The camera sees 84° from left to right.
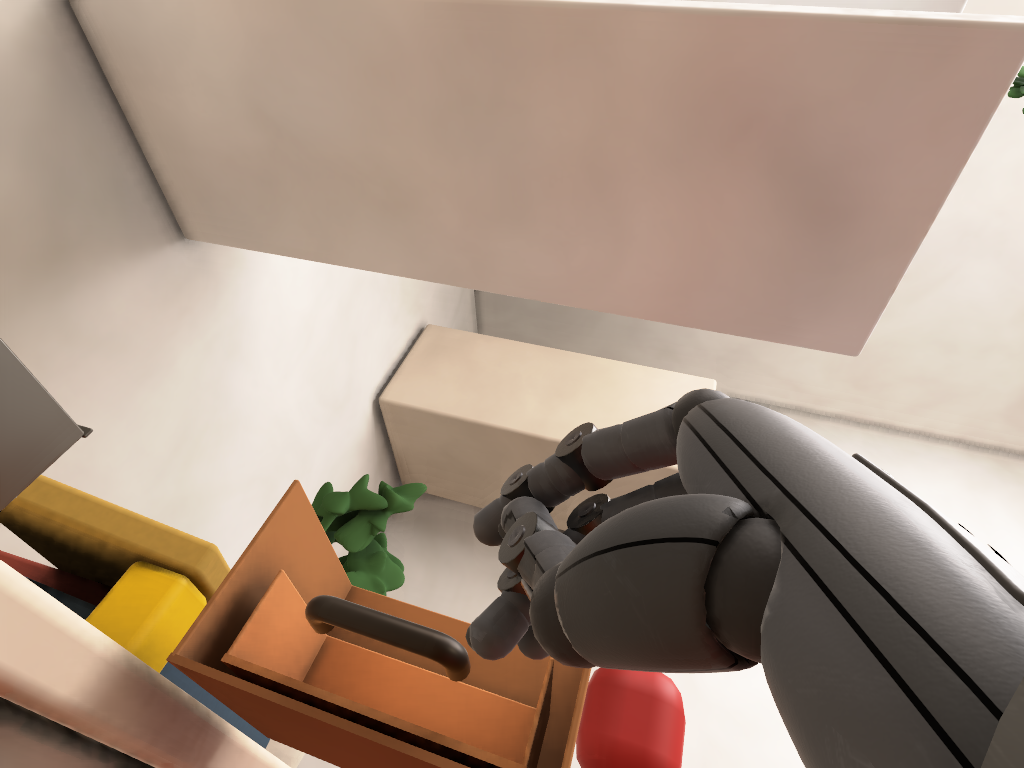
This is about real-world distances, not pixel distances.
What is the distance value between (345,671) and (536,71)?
0.715m

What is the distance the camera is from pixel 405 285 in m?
2.193

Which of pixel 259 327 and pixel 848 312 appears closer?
pixel 848 312

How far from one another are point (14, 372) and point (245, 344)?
50.84 inches

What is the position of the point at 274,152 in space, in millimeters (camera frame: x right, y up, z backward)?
(-399, 389, -949)

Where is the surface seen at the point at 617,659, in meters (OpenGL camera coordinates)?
(0.017, -0.043, -0.089)

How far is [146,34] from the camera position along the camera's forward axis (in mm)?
871

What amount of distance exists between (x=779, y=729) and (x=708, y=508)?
7.507 feet

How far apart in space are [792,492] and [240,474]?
5.315ft

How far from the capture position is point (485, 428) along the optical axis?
2.024 meters

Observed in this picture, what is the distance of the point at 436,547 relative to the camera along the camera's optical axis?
2369 millimetres

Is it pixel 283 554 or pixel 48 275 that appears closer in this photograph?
pixel 283 554

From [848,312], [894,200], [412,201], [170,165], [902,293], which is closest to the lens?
[894,200]

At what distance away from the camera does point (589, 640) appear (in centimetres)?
9.1

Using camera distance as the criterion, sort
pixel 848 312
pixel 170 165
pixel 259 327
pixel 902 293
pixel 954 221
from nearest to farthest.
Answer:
1. pixel 848 312
2. pixel 170 165
3. pixel 259 327
4. pixel 954 221
5. pixel 902 293

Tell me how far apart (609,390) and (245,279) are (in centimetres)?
128.4

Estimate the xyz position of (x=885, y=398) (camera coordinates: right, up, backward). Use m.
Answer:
(1.747, -0.068, -2.645)

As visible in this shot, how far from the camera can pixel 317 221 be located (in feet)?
3.363

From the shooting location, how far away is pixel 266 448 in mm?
1575

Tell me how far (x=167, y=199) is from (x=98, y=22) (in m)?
0.303

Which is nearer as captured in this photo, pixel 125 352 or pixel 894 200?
pixel 894 200

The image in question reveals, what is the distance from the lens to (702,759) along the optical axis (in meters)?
1.822

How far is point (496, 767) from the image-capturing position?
0.206 meters
